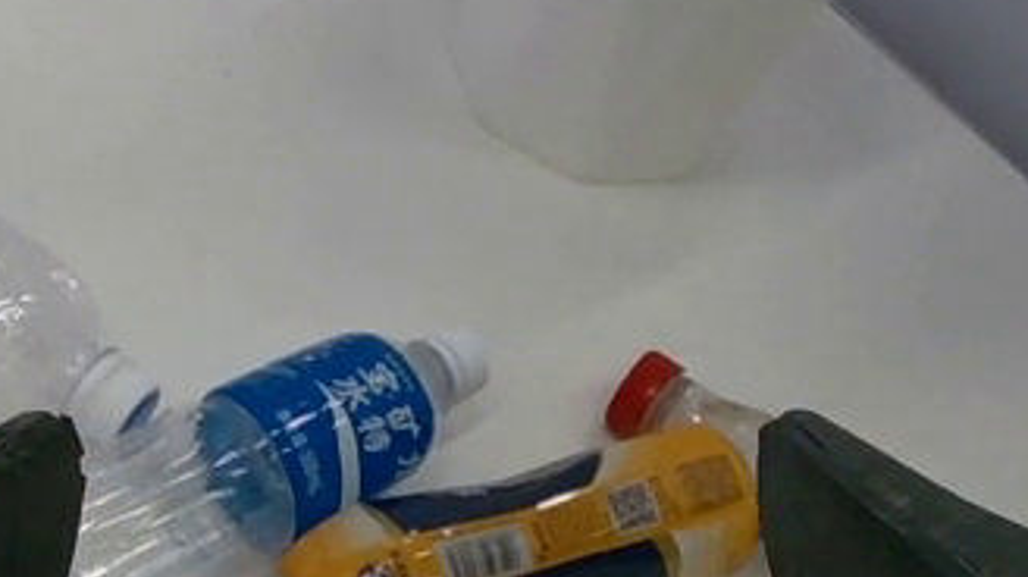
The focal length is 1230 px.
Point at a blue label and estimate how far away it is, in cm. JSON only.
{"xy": [343, 406], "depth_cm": 43.9}
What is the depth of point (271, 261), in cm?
54.6
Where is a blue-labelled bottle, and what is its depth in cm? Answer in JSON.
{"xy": [202, 497], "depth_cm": 45.6}
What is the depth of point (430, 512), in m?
0.430
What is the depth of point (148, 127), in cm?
57.2
